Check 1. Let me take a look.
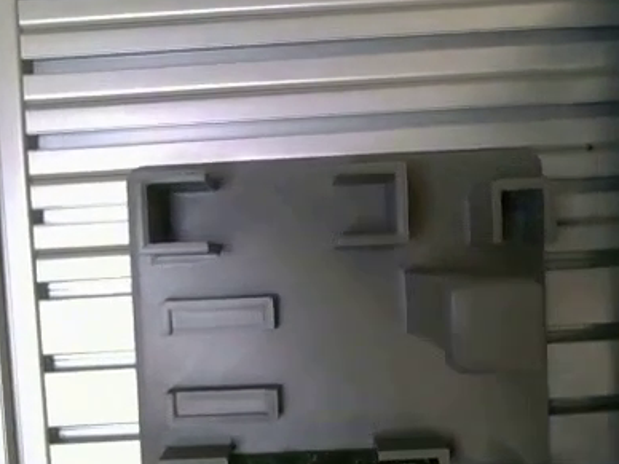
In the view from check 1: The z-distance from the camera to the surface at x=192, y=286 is 327 millimetres.
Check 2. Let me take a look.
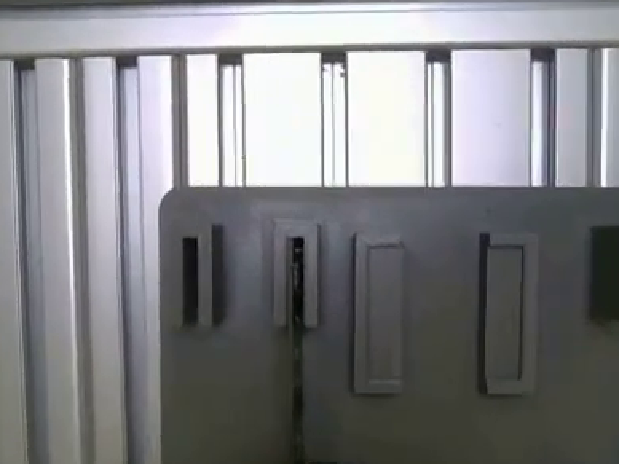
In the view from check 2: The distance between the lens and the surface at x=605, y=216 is 237 millimetres.
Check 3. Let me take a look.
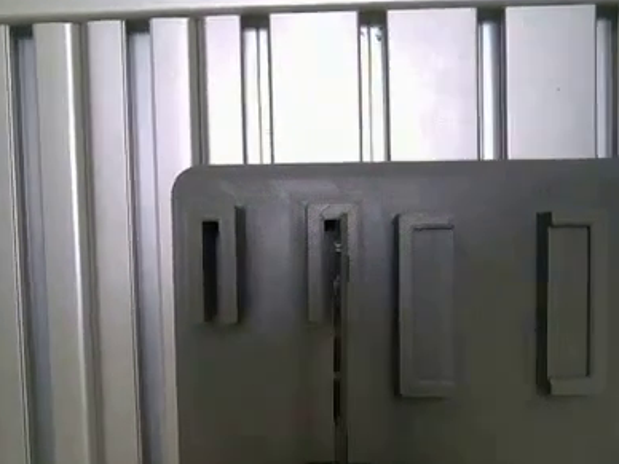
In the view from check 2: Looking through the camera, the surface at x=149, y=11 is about 250 millimetres away.
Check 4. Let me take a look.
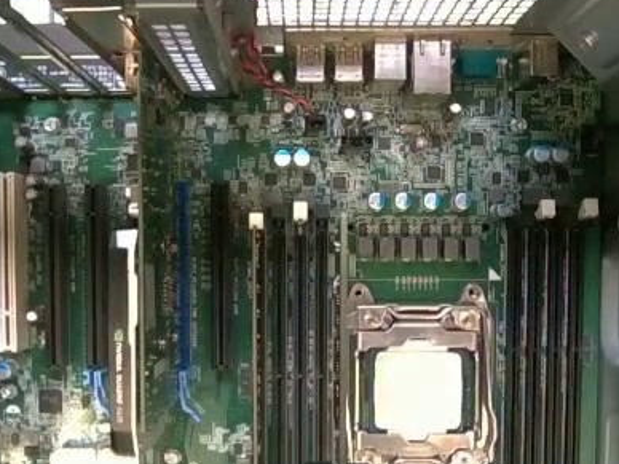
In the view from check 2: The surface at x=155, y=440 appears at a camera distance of 238 millimetres.
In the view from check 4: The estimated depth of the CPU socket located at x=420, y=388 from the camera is 300 millimetres.
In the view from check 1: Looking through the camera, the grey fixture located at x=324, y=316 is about 327 millimetres away.
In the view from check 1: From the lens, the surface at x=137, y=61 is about 342 millimetres away.
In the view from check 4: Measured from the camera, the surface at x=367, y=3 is 253 millimetres away.
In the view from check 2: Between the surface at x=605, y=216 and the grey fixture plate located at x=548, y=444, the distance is 88 millimetres.
